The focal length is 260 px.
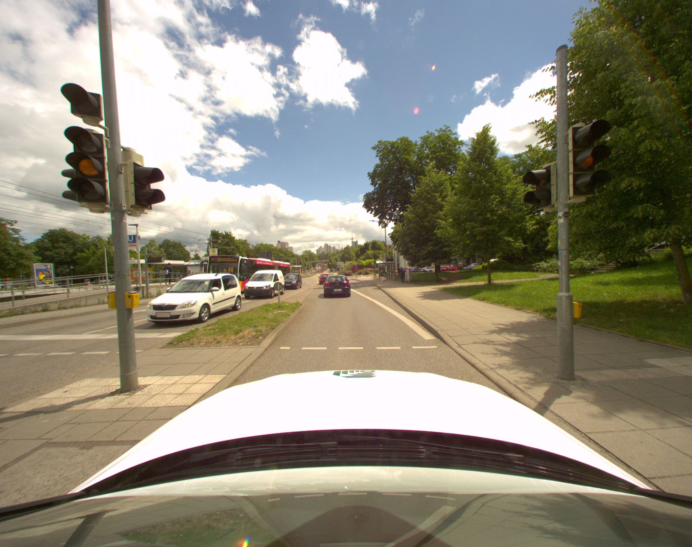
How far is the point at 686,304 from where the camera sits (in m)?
5.79

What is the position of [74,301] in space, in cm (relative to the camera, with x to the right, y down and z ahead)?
(-1342, 142, 1255)

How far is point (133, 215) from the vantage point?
3520 millimetres

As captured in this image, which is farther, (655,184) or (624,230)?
(624,230)

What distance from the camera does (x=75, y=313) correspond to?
10264 millimetres

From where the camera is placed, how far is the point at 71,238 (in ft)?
181

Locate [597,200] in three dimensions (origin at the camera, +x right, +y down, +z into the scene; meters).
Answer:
(5.16, -1.47, 5.41)

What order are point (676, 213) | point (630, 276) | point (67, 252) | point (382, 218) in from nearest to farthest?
1. point (676, 213)
2. point (630, 276)
3. point (382, 218)
4. point (67, 252)

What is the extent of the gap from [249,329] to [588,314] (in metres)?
8.42

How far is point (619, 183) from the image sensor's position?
193 inches

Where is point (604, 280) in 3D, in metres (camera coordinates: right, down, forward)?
(10.71, 0.33, 10.92)

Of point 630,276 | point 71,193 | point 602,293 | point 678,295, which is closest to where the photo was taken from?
point 71,193

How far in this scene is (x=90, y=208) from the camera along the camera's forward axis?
329 cm

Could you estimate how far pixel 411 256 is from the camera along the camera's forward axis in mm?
23333

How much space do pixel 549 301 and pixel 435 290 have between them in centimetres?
787

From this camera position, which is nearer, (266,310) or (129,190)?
(129,190)

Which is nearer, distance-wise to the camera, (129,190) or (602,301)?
(129,190)

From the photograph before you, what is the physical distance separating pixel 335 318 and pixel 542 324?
5681mm

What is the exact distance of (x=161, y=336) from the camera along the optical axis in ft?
21.8

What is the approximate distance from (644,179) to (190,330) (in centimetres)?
1122

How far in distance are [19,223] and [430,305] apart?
40634mm

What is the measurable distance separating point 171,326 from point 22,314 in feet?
27.2

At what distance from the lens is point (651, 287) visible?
314 inches
